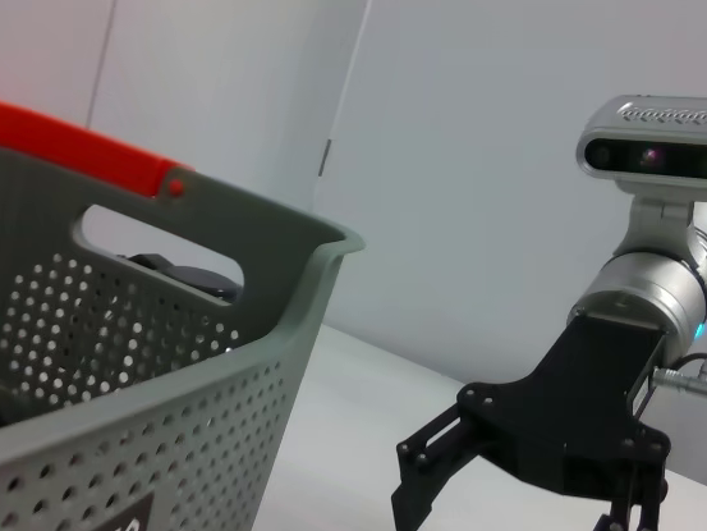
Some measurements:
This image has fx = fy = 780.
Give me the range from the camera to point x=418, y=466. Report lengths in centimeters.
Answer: 37.5 cm
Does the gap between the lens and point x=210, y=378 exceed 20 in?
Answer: No
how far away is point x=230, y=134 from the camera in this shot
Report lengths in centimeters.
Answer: 70.3 cm
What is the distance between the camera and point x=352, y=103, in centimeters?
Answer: 87.3 cm
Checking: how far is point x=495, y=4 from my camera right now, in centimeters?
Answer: 82.0 cm
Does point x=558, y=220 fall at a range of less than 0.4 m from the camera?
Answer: No
